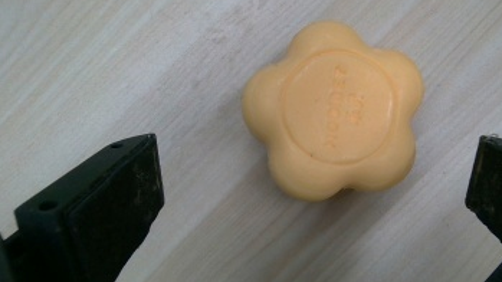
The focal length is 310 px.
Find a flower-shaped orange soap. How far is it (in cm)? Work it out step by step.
Location: (331, 121)
Endpoints: (246, 123), (422, 94)
Size in the image = √((422 - 246)² + (123 - 94)²) = 178 px
Real size ≈ 6.1 cm
Distance from the camera = focal length · real size / size in the image = 310 · 6.1 / 178 = 10.6 cm
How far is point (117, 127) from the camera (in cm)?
13.4
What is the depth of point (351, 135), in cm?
10.2
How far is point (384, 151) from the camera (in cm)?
10.2
